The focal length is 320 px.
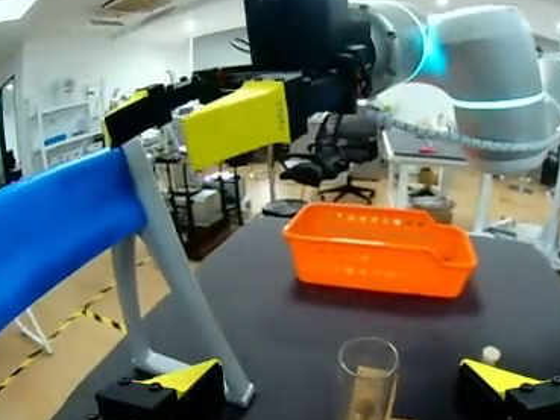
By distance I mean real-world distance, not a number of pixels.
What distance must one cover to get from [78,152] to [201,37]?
130.95 inches

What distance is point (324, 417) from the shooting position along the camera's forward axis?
271mm

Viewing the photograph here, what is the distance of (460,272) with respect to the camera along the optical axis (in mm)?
406

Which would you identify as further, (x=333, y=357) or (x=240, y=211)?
(x=240, y=211)

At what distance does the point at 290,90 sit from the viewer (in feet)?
0.397

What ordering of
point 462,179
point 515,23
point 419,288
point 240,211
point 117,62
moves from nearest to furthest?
point 515,23 < point 419,288 < point 240,211 < point 462,179 < point 117,62

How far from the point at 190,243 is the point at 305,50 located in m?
2.320

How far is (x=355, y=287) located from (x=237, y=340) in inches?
8.02

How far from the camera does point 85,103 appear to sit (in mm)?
4002

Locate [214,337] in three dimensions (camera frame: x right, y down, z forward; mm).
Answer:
(-63, 115, 277)

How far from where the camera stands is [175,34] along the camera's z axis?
507.8 centimetres

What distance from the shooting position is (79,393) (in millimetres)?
302

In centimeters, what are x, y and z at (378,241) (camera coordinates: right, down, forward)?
(18.2, 5.8, 57.6)

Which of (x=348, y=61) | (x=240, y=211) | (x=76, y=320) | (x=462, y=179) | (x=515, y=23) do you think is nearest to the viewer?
(x=348, y=61)

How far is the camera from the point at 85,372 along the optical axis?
1245mm

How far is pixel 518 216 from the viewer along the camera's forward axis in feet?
8.717

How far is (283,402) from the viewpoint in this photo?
295mm

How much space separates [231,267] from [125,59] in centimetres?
541.2

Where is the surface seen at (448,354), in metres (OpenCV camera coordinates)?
(0.201, 0.175, 0.325)

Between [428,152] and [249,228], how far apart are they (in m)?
1.327

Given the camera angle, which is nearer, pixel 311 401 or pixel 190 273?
pixel 190 273

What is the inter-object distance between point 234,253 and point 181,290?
1.198ft

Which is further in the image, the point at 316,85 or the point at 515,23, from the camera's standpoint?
the point at 515,23
